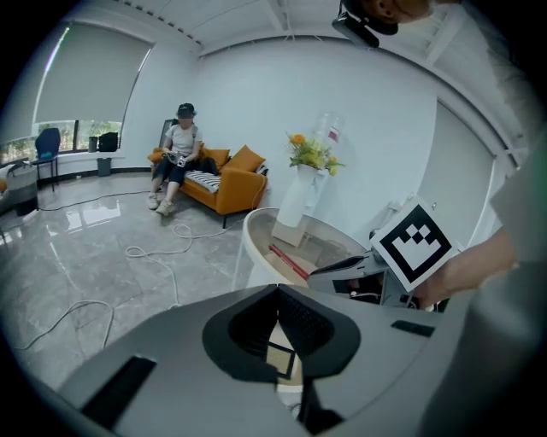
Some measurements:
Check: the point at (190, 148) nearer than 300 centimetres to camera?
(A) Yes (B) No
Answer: A
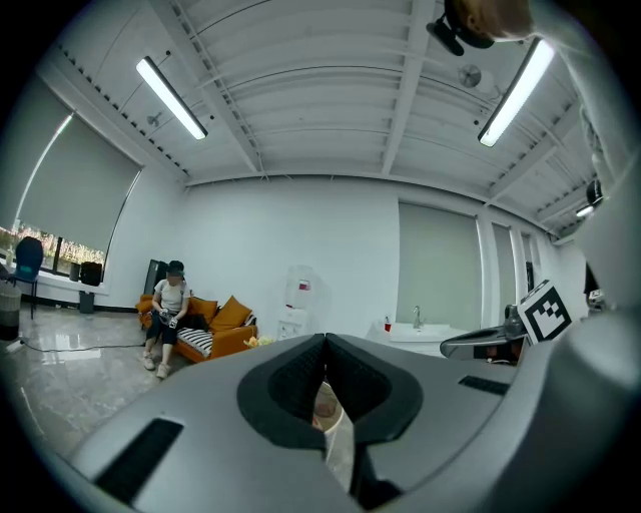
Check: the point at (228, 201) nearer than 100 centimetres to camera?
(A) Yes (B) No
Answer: B
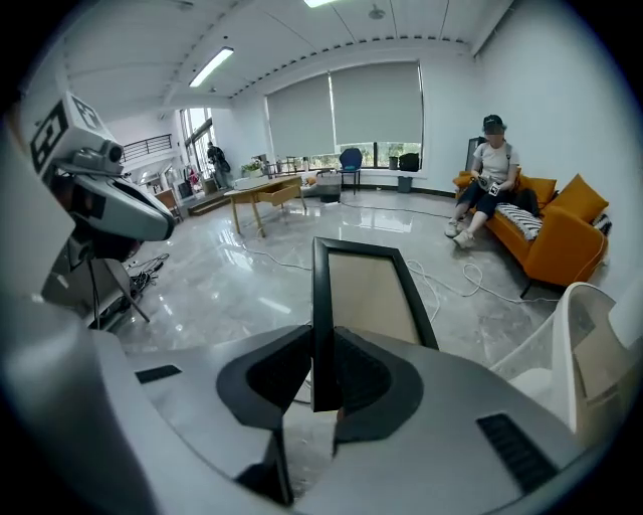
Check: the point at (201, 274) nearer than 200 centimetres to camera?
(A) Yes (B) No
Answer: A
